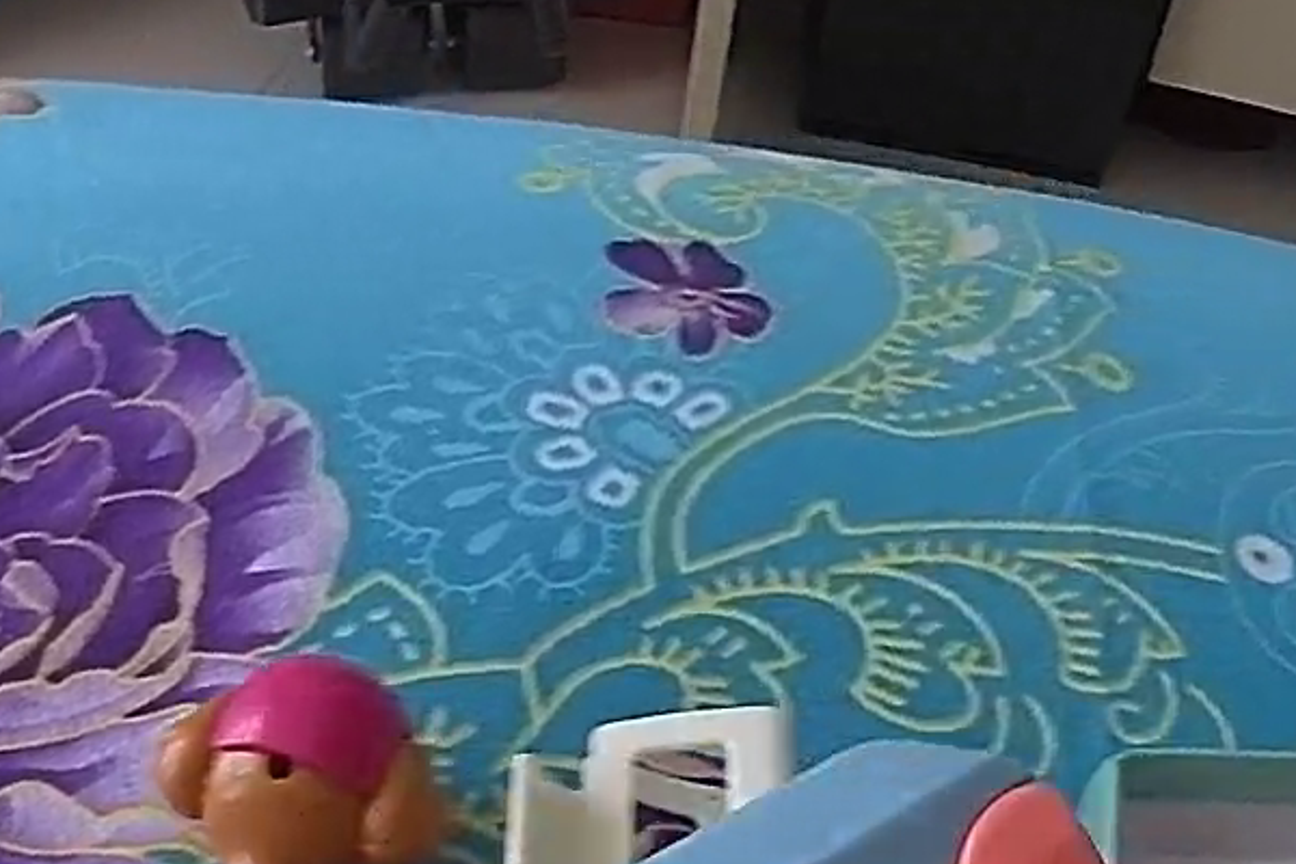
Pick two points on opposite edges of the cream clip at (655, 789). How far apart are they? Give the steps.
Real span ≈ 5.2 cm
Opposite edges: (500, 844), (794, 741)
Apparent span = √((794 - 500)² + (844 - 741)²) = 312 px
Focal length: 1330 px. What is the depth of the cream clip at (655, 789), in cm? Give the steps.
Depth = focal length × real span / apparent span = 1330 × 5.2 / 312 = 22.2 cm
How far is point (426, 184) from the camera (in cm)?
35.6
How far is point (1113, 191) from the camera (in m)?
1.298
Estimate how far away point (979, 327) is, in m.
0.343
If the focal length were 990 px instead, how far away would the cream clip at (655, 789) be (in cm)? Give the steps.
Depth = focal length × real span / apparent span = 990 × 5.2 / 312 = 16.5 cm
